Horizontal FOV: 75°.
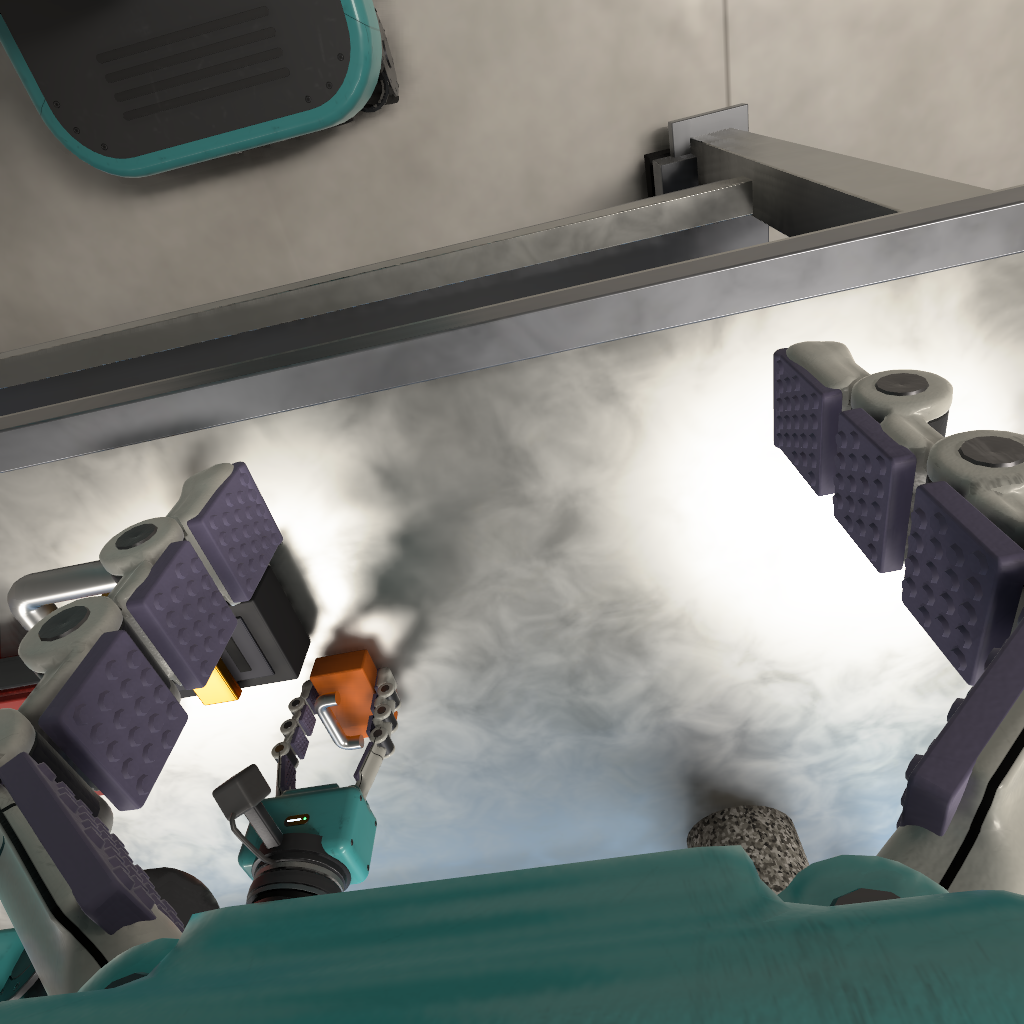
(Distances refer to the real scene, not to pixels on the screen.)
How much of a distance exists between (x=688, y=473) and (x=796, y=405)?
37.9 centimetres

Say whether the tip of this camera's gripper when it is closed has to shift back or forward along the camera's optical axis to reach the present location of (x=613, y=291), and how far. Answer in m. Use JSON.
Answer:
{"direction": "forward", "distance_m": 0.248}

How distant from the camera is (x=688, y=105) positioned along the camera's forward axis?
1.103 metres

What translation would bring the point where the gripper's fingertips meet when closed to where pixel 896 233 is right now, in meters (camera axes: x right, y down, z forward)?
(0.221, -0.145, 0.229)

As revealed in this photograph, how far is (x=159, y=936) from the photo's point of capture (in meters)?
0.069

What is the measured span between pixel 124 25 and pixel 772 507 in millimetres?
988

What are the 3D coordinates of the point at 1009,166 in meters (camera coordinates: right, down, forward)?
(0.870, -0.604, 1.157)

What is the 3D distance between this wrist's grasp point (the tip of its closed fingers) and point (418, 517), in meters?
0.378

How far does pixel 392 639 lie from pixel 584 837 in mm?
370

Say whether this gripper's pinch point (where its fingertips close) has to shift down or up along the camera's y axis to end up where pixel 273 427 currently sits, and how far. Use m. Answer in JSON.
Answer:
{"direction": "up", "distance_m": 0.047}

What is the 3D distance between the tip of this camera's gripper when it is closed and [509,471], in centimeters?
34.8

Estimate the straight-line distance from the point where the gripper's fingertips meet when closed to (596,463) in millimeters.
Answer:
351

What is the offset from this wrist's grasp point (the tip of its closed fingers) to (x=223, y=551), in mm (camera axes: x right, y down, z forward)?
(-58, 22, -14)

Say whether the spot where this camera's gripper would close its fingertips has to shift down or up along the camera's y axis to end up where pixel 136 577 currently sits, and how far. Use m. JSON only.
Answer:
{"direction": "down", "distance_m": 0.025}

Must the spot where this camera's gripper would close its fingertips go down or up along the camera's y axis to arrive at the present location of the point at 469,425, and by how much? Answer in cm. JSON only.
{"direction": "up", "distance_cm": 4.8}

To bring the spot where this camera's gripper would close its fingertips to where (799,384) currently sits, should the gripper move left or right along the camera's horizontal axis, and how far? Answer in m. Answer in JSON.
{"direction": "right", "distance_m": 0.056}

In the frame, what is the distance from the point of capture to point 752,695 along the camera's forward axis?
25.05 inches

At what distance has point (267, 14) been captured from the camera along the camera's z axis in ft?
2.754

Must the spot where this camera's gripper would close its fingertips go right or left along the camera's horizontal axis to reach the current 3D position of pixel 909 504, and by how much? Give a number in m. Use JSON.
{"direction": "right", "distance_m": 0.061}

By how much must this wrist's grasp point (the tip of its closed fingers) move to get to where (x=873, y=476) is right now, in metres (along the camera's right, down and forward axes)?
(0.057, 0.008, -0.046)
